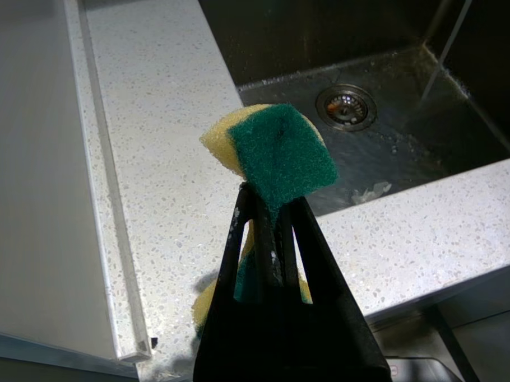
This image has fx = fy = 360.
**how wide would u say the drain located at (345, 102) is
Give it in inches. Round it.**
5 in

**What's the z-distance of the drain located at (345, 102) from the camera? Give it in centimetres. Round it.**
72 cm

